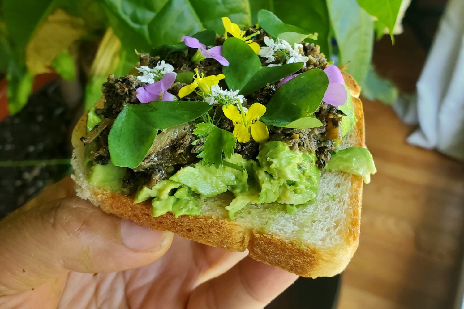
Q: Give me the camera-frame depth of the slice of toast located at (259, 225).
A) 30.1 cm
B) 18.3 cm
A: B) 18.3 cm
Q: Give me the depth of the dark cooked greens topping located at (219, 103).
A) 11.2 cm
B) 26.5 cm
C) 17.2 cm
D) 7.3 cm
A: C) 17.2 cm
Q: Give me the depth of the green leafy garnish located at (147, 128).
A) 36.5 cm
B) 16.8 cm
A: B) 16.8 cm
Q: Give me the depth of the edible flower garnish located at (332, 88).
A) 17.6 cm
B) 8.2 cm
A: A) 17.6 cm
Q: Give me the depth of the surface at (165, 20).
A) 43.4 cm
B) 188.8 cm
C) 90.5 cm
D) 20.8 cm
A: D) 20.8 cm
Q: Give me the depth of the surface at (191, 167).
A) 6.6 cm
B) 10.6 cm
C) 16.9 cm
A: C) 16.9 cm
